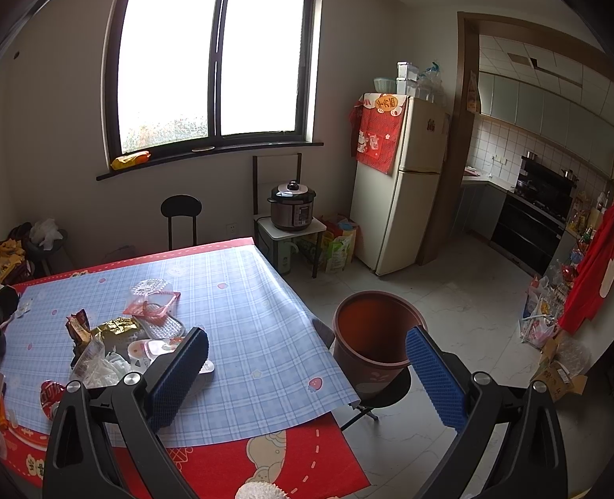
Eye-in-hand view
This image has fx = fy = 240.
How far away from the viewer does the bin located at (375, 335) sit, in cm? Close to 72.4 cm.
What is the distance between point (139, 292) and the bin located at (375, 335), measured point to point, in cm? It's about 69.1 cm.
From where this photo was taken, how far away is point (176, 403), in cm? It's 7.2 cm away.
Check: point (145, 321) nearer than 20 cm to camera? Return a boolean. false
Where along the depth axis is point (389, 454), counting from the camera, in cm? Depth: 75.5 cm.
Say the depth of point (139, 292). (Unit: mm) It's roughly 474 mm from the lens.
